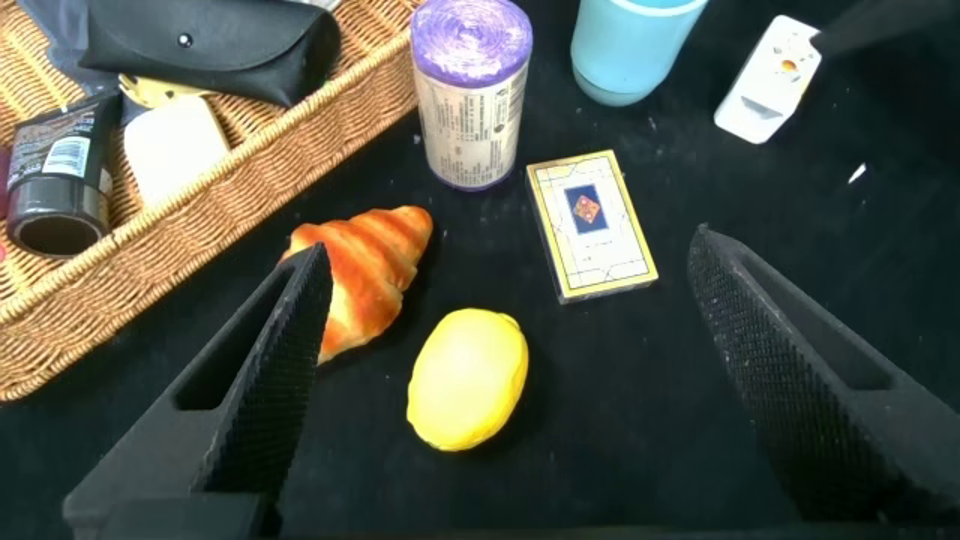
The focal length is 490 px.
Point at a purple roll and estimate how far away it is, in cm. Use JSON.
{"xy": [471, 36], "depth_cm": 24.6}
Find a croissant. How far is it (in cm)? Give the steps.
Pixel: (375, 242)
Opposite edges: (350, 220), (388, 325)
Size in the image = √((388 − 350)² + (325 − 220)²) = 112 px
True size ≈ 6.9 cm
Depth = focal length × true size ÷ size in the image = 490 × 6.9 ÷ 112 = 30.2 cm
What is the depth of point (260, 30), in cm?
32.2
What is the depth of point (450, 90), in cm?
25.2
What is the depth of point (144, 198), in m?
0.318
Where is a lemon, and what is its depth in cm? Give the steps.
Pixel: (468, 380)
Opposite edges: (434, 446), (500, 313)
Size in the image = √((500 − 434)² + (446 − 313)²) = 148 px
True size ≈ 7.7 cm
Depth = focal length × true size ÷ size in the image = 490 × 7.7 ÷ 148 = 25.5 cm
